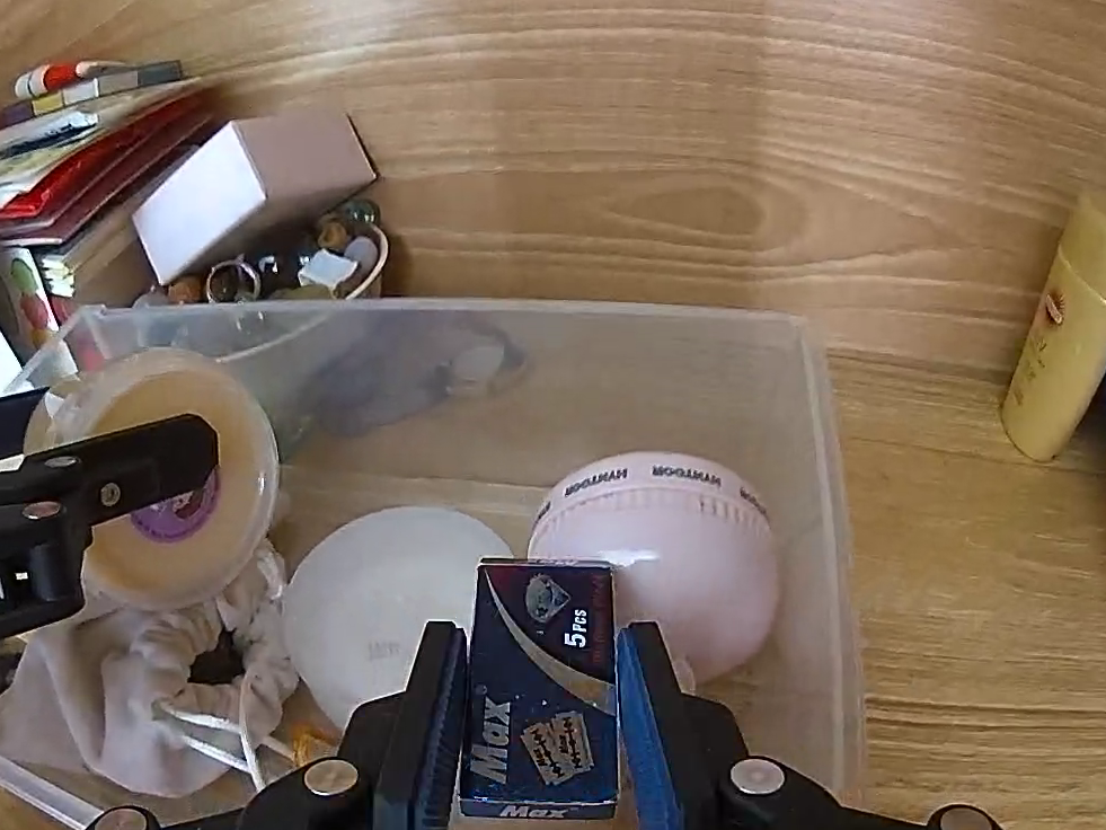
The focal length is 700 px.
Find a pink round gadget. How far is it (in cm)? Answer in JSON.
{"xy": [687, 541], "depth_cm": 14.3}
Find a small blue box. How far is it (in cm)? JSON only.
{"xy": [542, 735], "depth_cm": 10.9}
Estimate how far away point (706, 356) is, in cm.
18.2
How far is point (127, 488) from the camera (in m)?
0.133
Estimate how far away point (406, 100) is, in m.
0.247
